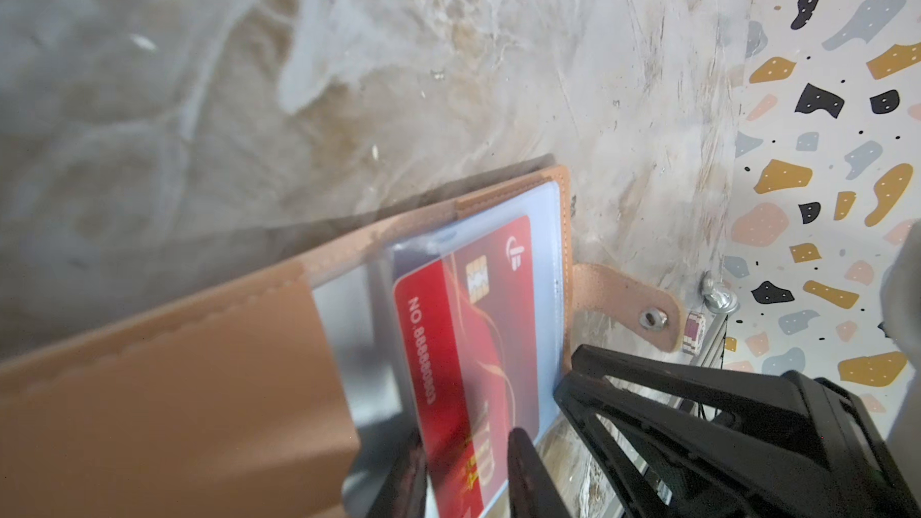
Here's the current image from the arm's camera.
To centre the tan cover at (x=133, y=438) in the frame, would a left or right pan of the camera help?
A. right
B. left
B. left
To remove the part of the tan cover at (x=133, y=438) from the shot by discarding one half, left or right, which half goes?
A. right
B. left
B. left
